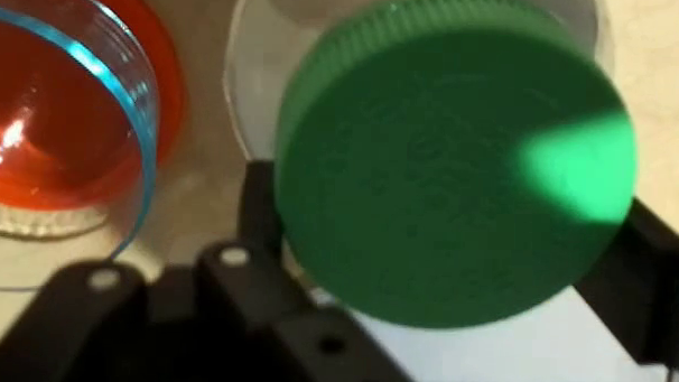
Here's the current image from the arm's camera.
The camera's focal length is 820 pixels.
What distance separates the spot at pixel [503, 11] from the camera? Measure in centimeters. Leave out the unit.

12.5

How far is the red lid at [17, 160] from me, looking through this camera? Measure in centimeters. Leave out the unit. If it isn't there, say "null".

42.0

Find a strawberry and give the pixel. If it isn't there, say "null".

null

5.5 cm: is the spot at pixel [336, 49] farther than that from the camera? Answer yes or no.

yes

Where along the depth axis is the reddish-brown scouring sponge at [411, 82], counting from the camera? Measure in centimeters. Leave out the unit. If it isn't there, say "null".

null

